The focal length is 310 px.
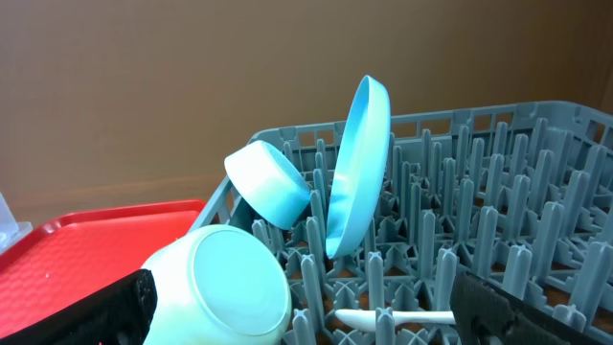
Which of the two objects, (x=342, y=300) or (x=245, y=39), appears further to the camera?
(x=245, y=39)

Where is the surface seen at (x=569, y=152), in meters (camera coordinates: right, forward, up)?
(0.383, 0.442, 0.027)

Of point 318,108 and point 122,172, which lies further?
point 122,172

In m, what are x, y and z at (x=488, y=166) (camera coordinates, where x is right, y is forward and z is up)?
(0.278, 0.465, 0.008)

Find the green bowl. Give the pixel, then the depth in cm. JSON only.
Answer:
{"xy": [231, 282], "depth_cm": 21.6}

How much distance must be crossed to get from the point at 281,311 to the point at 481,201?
1.079 feet

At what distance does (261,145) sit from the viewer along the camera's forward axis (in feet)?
1.205

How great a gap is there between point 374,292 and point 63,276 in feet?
1.323

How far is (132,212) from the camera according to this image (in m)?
0.523

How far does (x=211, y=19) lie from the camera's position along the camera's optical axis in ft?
1.753

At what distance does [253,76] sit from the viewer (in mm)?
572

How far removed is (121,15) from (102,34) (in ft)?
0.166

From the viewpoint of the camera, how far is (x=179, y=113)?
0.605 meters

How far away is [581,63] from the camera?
545 millimetres

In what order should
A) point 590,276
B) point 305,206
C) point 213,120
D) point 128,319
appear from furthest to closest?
point 213,120
point 305,206
point 590,276
point 128,319

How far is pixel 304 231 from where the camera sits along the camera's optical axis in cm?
39.2

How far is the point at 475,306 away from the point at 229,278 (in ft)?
0.557

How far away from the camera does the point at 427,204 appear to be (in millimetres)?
426
